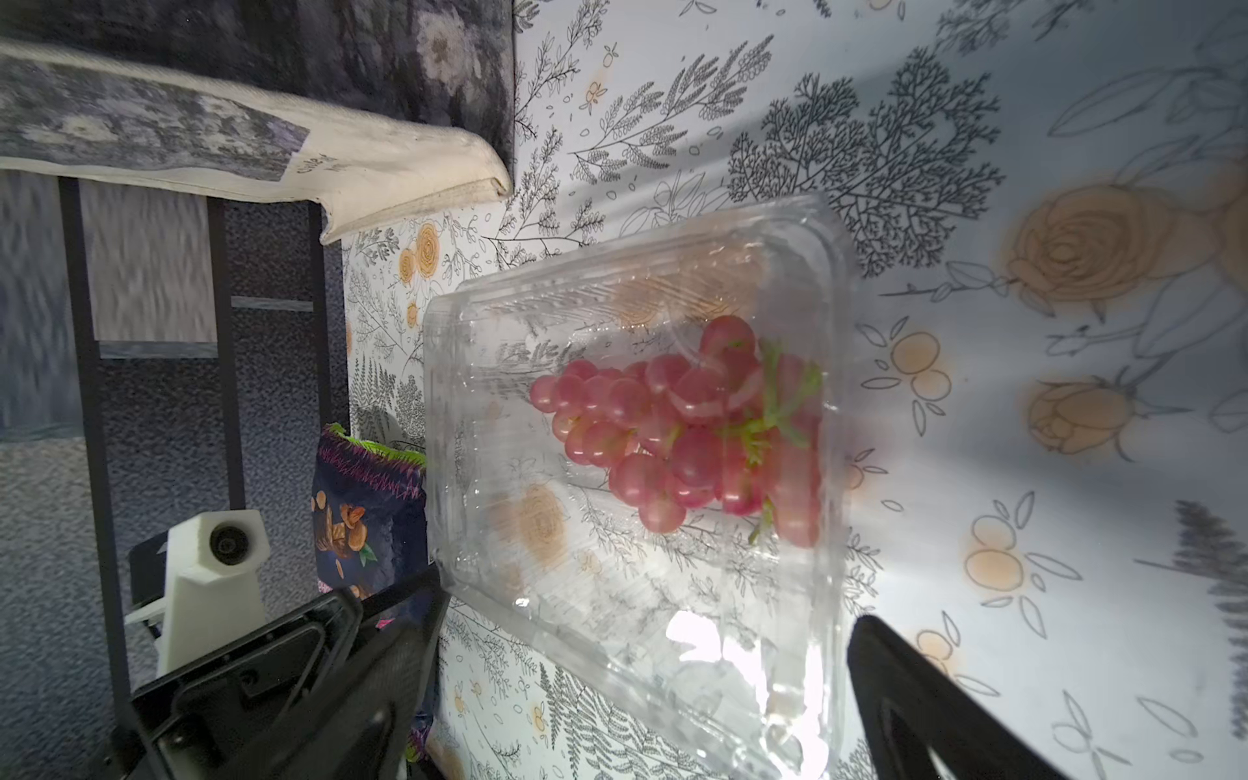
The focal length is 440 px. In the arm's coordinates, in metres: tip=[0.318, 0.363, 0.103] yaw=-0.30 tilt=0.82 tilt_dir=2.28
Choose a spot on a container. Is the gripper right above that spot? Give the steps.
Container: at (691, 619)
Going straight down, the gripper lands at: (796, 530)
Error right in the picture ≈ -0.046 m
Error up in the picture ≈ -0.049 m
Picture right, in the arm's axes = (cos(yaw), sin(yaw)) = (cos(-0.30), sin(-0.30)) = (0.955, -0.296)
Picture up, in the arm's axes = (-sin(yaw), cos(yaw)) = (0.296, 0.955)
Move = error right × picture right + error up × picture up = -0.046 × (0.955, -0.296) + (-0.049) × (0.296, 0.955) = (-0.058, -0.033) m
Target = tip + move = (0.318, 0.363) + (-0.058, -0.033) = (0.260, 0.330) m
Distance to move = √((-0.058)² + (-0.033)²) = 0.067 m
Lined up (within 0.02 m)? 0.067 ≥ 0.02, so no
